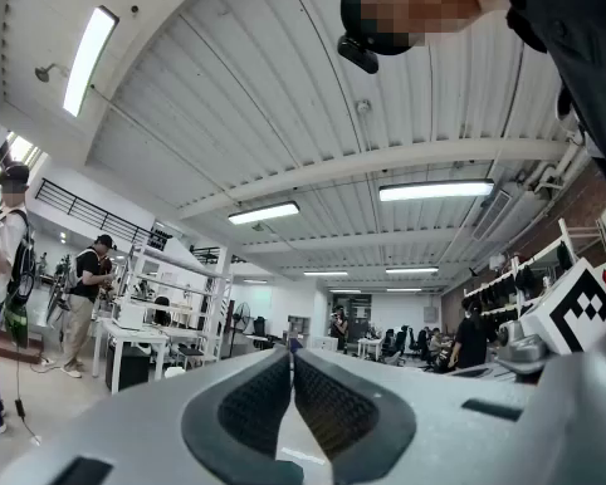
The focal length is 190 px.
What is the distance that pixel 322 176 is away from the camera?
2.096 meters

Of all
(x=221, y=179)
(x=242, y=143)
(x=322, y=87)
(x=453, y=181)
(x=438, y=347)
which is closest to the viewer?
(x=322, y=87)

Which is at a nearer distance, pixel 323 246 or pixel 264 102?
pixel 264 102

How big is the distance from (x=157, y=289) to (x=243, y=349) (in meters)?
4.700

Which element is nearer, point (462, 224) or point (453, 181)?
point (453, 181)

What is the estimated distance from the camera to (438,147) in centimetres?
158.3

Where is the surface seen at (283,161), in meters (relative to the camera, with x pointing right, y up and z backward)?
(-0.224, 0.978, -2.190)

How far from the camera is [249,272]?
5926mm

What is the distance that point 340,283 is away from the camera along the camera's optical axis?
5791mm

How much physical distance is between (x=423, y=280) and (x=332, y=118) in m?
5.444

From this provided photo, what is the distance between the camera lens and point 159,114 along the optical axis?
1.496 metres

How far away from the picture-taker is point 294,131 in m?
1.793

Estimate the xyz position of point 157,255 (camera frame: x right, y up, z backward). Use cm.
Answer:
(-239.6, -18.2, -263.0)

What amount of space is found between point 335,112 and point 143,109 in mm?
1954

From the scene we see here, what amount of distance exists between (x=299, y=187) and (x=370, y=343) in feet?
15.702

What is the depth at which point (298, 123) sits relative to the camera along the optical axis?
5.592ft

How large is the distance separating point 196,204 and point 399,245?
13.564ft

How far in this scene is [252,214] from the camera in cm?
263.8

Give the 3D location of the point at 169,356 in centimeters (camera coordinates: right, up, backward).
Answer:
(-222.7, -188.1, -239.0)

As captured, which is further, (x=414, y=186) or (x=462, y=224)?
(x=462, y=224)

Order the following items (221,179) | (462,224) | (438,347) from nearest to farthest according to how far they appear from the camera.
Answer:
(221,179), (462,224), (438,347)

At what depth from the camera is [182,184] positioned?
102.86 inches

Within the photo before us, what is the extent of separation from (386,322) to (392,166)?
526.2 centimetres
